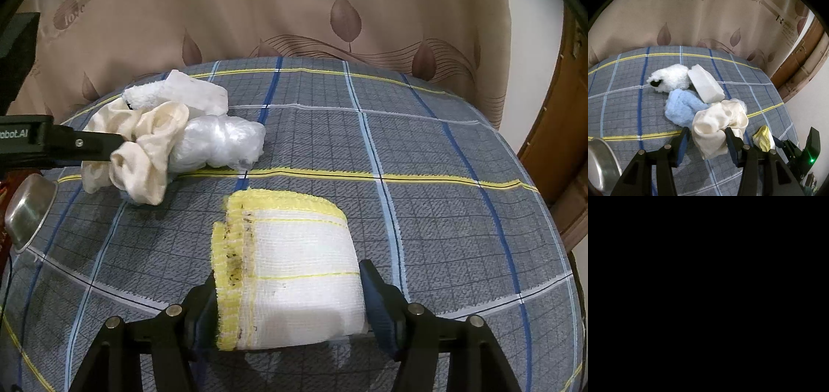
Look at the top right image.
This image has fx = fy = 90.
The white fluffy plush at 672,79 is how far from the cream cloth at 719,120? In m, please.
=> 0.10 m.
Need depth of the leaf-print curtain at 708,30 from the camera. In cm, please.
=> 24 cm.
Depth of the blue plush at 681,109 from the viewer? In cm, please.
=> 14 cm.
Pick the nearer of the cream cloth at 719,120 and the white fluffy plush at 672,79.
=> The cream cloth.
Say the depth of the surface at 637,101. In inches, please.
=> 6 in.
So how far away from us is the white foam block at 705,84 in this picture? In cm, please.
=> 15 cm.
